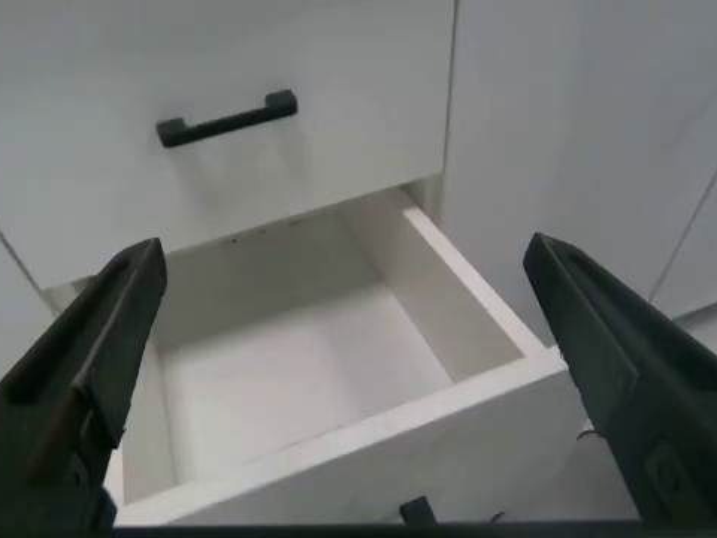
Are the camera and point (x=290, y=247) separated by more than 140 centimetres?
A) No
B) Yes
A

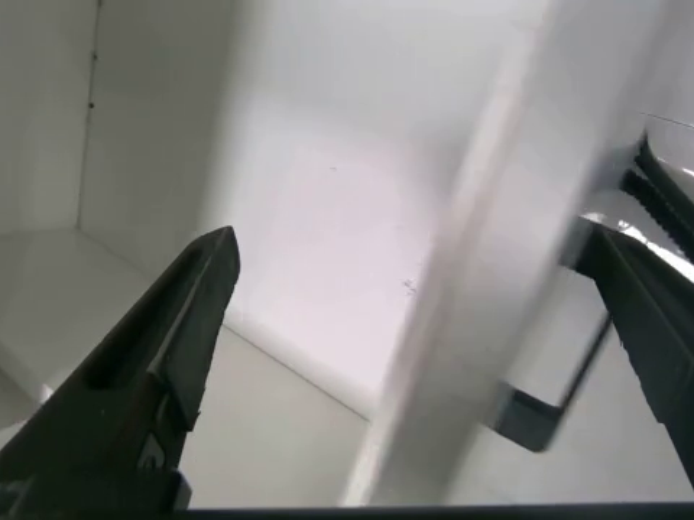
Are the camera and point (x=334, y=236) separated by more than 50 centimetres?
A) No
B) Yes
A

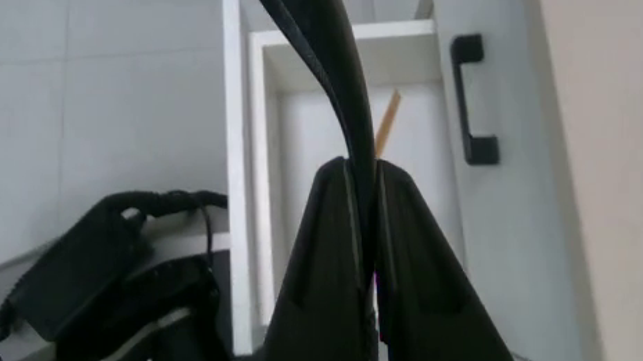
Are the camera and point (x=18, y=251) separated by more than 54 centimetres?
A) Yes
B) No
A

